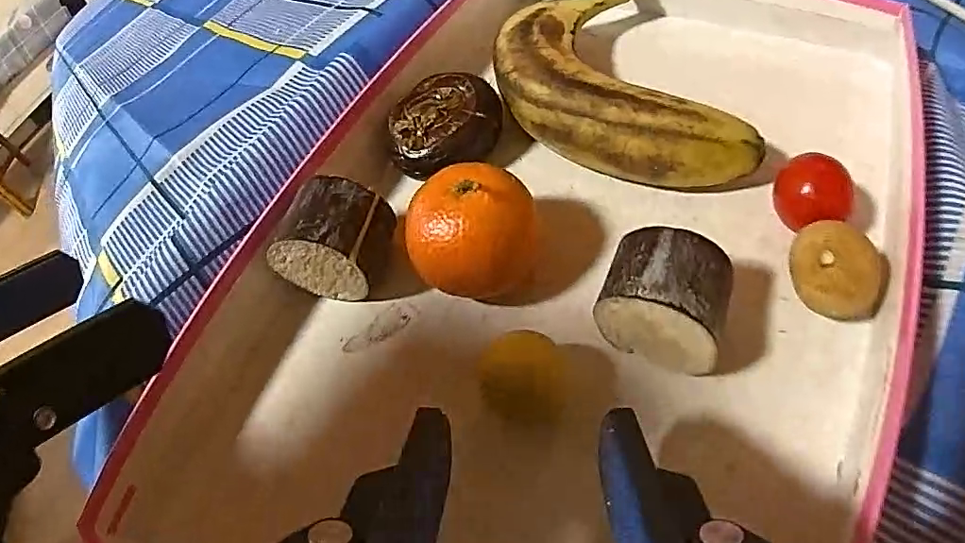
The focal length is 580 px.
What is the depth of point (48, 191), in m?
1.362
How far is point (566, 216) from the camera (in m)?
0.187
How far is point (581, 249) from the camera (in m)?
0.178
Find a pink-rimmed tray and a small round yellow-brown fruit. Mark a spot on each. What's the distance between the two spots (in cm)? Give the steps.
Pink-rimmed tray: pixel (536, 539), depth ≈ 13.3 cm
Small round yellow-brown fruit: pixel (523, 373), depth ≈ 14.4 cm
Difference in the image plane ≈ 4.1 cm
Depth difference = 14.4 − 13.3 = 1.1 cm
Total distance = √(difference in the image plane² + depth difference²) = √(4.1² + 1.1²) = 4.2 cm
